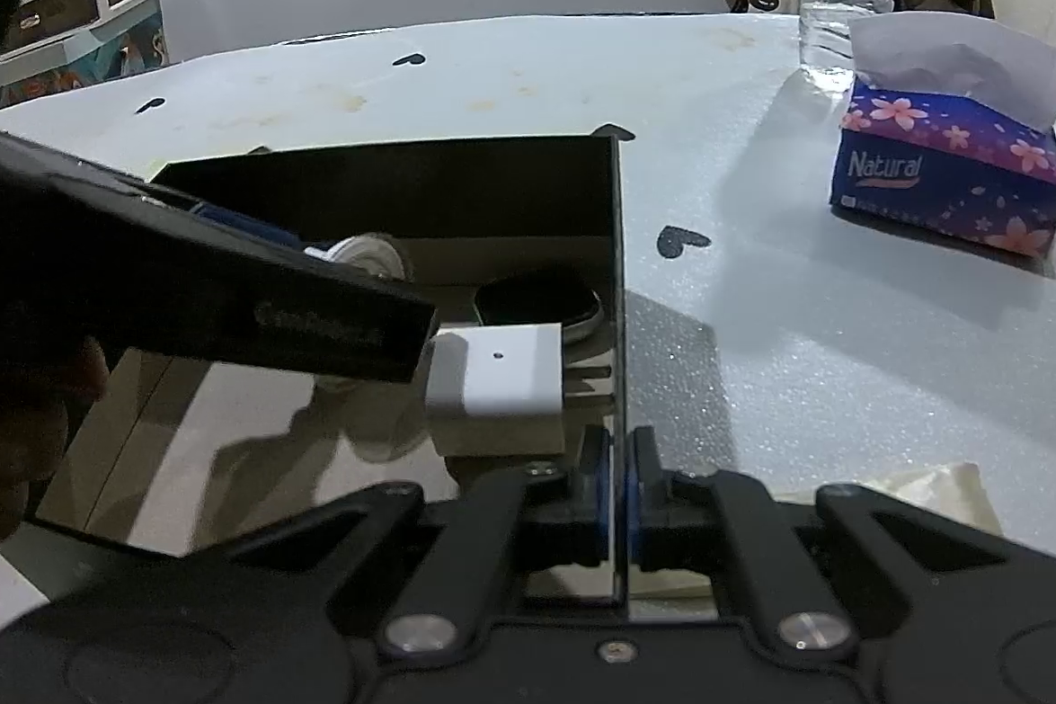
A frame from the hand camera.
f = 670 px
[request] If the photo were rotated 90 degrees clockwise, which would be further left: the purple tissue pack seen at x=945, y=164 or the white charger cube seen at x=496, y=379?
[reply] The white charger cube.
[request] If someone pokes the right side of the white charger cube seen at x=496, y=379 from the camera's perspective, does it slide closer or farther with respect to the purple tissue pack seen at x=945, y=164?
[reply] Farther.
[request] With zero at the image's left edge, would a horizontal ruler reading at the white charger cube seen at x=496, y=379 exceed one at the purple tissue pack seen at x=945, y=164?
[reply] No.
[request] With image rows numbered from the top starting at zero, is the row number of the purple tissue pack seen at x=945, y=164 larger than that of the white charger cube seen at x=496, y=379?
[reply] No.
